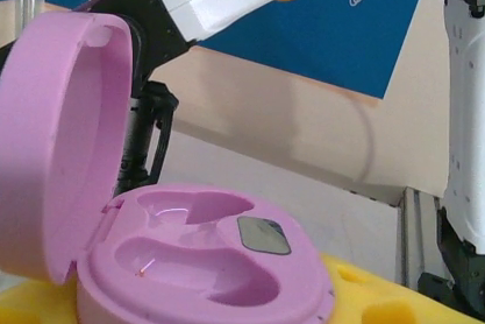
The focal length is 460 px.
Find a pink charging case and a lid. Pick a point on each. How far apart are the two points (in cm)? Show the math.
Pink charging case: pixel (195, 267), depth ≈ 7.6 cm
Lid: pixel (43, 202), depth ≈ 6.2 cm
Difference across the image ≈ 2.5 cm
Depth difference = 7.6 - 6.2 = 1.4 cm
Distance = √(difference across the image² + depth difference²) = √(2.5² + 1.4²) = 2.9 cm
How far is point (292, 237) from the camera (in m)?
0.084
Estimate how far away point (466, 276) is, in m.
0.364
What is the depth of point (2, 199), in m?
0.061
